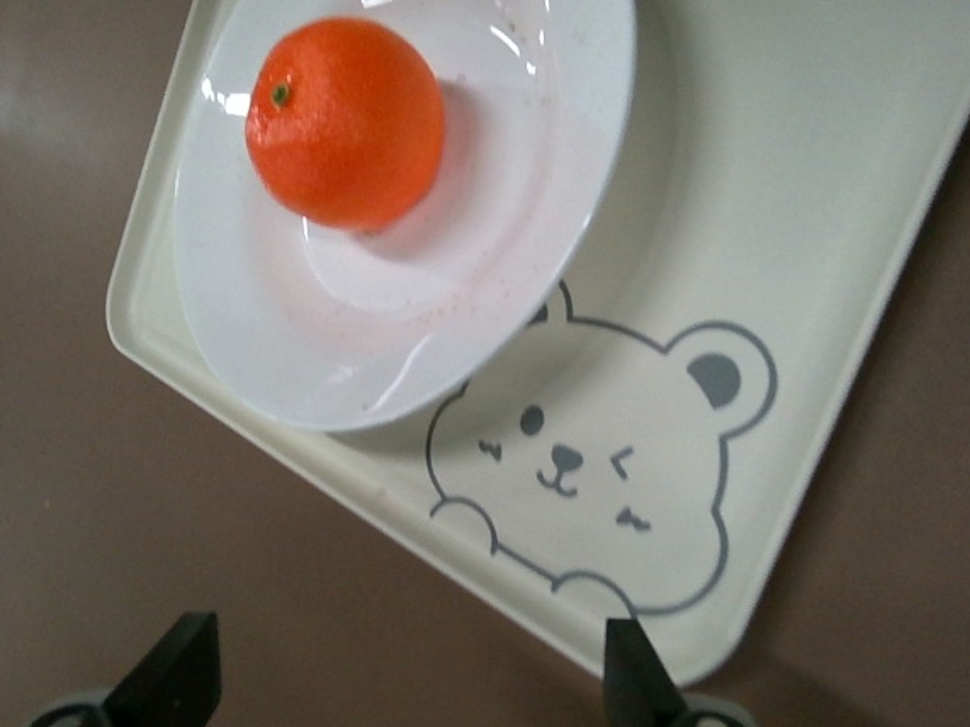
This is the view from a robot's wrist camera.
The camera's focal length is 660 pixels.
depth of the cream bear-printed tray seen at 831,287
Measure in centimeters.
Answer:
17.4cm.
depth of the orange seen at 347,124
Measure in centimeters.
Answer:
21.9cm.
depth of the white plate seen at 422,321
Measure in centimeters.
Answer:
24.9cm.
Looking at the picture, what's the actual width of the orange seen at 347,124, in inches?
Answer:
2.8in.
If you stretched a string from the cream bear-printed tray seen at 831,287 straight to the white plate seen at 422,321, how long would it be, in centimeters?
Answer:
13.6cm.
